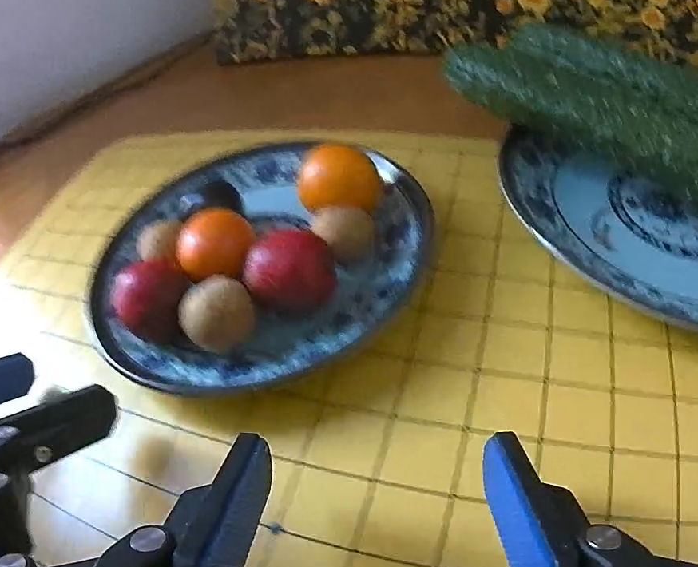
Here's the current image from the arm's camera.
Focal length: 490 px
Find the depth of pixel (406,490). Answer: It's about 13.3cm away.
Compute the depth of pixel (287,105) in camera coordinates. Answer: Its depth is about 32.7cm.
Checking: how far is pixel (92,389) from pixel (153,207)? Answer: The distance is about 11.6cm.
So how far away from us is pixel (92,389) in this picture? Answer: About 13.9cm from the camera.
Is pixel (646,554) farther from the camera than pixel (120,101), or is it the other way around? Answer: Pixel (120,101), I'd say.
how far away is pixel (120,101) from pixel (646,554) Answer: They're about 48.8cm apart.
